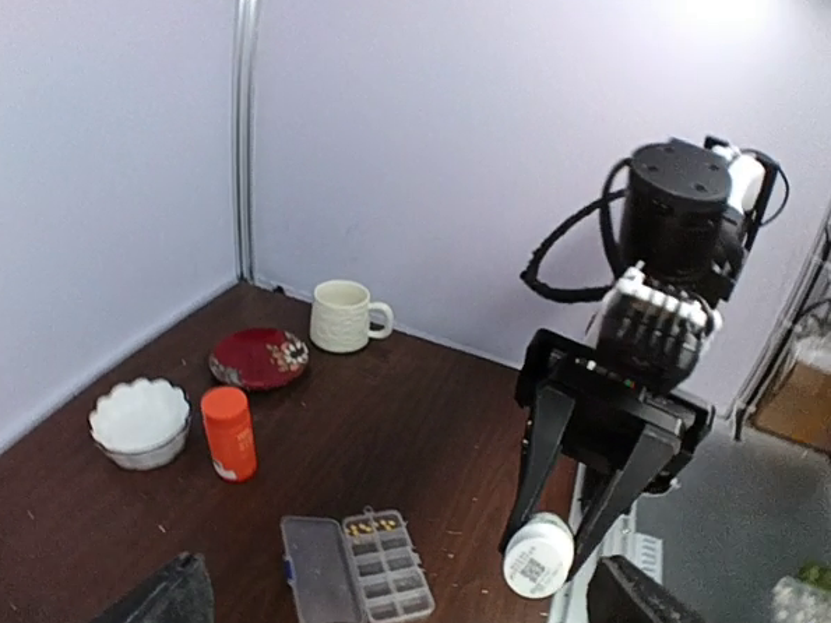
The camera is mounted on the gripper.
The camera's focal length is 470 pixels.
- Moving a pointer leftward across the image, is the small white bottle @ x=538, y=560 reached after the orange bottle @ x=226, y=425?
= no
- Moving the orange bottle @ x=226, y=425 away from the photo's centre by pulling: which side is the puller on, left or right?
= left
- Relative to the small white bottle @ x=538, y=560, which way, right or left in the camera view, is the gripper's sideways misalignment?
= left
